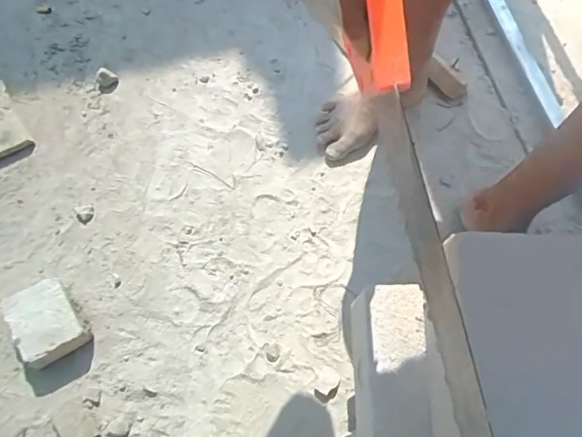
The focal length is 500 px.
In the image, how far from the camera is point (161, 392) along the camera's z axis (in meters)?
0.738

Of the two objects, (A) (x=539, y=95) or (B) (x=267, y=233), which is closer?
(B) (x=267, y=233)

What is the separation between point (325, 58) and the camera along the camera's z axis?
3.085 feet

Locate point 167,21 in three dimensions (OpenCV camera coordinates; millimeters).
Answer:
(-240, -383, 979)

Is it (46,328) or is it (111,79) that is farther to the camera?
(111,79)

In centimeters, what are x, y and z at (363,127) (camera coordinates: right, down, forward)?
(12.0, -15.0, 82.6)

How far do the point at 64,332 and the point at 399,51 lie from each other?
613 millimetres

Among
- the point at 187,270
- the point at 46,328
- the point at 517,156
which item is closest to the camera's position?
the point at 46,328

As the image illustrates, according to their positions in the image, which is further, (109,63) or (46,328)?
(109,63)

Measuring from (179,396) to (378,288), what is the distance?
1.347ft

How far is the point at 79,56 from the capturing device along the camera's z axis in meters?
0.932

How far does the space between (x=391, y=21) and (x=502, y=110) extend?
68.8 centimetres

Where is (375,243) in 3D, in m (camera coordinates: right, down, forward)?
(0.138, 0.041, 0.813)

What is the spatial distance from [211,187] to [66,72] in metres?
0.367

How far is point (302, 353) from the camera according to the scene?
2.500ft

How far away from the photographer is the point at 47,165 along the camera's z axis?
34.19 inches

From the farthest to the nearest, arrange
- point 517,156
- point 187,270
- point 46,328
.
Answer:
point 517,156, point 187,270, point 46,328

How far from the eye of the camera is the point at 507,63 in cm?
95.6

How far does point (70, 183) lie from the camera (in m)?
0.854

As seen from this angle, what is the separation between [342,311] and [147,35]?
64.1 cm

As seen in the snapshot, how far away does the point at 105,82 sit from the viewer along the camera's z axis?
2.999ft

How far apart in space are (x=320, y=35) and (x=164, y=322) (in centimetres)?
59.8

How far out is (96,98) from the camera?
2.977 ft
